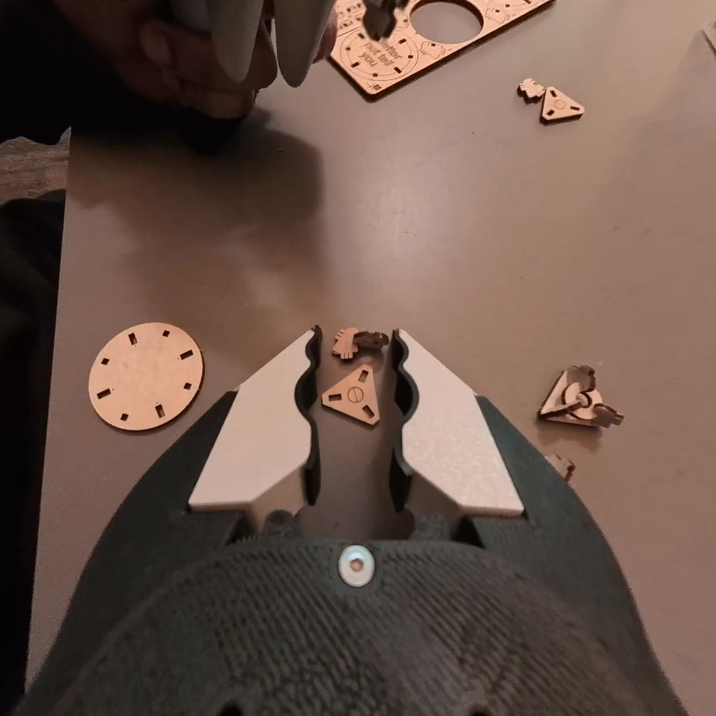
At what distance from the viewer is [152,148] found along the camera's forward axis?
0.614ft

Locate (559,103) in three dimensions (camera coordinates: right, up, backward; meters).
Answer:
(0.133, 0.167, -0.198)

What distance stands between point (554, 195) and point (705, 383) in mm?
129

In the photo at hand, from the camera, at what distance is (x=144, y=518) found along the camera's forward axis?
60 mm

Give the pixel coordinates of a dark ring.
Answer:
(374,340)

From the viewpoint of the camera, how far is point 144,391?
144 millimetres

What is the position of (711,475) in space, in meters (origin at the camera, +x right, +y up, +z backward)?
(0.167, -0.055, -0.142)

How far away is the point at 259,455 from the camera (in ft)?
0.240

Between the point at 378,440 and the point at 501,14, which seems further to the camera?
the point at 501,14

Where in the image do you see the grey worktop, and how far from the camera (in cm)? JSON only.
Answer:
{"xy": [465, 251], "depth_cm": 17.1}

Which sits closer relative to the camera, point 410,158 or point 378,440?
point 378,440

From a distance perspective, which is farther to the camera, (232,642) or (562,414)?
(562,414)

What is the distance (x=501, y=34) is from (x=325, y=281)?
0.235 metres

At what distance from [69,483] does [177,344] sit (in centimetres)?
7.6

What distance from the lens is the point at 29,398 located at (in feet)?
0.493

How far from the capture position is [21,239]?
205mm

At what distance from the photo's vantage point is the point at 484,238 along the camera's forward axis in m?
0.174

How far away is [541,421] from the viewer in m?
0.148

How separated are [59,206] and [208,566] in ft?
1.187
